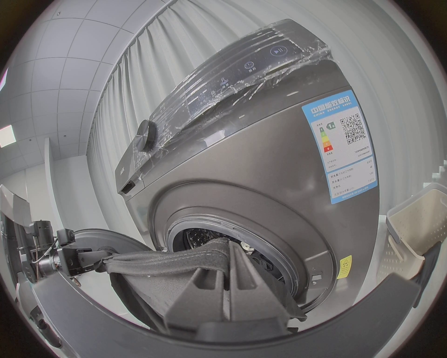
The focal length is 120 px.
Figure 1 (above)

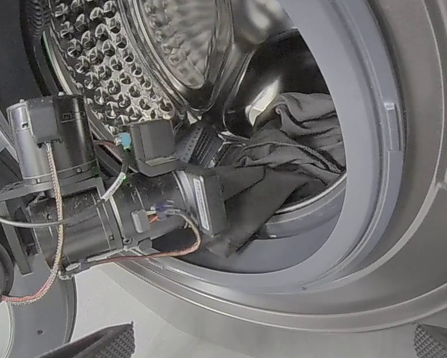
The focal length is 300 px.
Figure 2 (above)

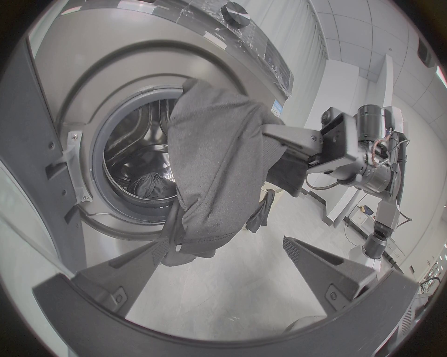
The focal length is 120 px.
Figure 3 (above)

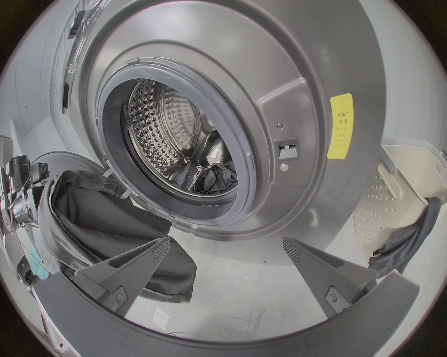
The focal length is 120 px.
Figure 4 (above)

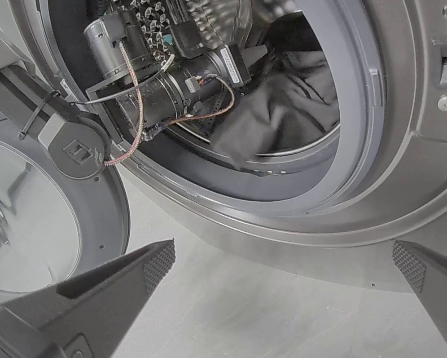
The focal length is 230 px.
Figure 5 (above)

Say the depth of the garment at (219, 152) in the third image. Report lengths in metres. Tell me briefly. Roughly 0.110m.
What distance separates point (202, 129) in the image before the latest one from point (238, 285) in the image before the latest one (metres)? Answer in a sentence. I get 0.604m.
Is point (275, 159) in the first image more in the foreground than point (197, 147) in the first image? Yes
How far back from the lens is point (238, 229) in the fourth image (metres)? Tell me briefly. Looks like 0.242m.
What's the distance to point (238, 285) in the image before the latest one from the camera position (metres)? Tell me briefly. Roughly 0.362m.
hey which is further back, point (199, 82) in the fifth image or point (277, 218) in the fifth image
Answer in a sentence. I'd go with point (277, 218) in the fifth image.
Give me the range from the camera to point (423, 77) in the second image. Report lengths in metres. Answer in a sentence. The camera is 0.078m from point (423, 77) in the second image.
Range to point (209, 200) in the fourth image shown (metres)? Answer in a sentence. The camera is 0.313m from point (209, 200) in the fourth image shown.
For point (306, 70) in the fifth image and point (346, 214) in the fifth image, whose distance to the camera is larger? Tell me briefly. Probably point (306, 70) in the fifth image.
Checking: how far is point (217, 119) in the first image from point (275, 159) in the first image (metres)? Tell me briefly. Just about 0.082m.
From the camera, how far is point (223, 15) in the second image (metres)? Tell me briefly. Close to 0.381m.
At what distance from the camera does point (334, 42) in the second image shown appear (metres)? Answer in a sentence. Point (334, 42) in the second image shown sits about 0.082m away.
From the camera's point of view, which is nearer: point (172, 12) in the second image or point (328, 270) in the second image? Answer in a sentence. The nearer one is point (328, 270) in the second image.
